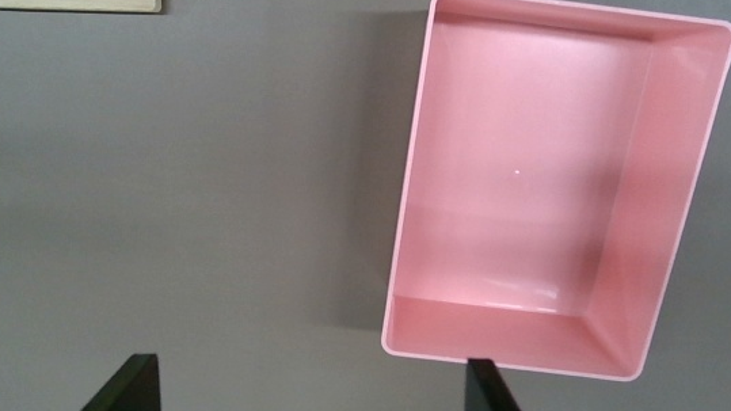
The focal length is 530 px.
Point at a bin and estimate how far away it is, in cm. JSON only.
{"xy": [552, 214], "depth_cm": 55.2}
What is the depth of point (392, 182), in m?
0.545
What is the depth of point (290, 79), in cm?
52.2
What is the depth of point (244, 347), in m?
0.594
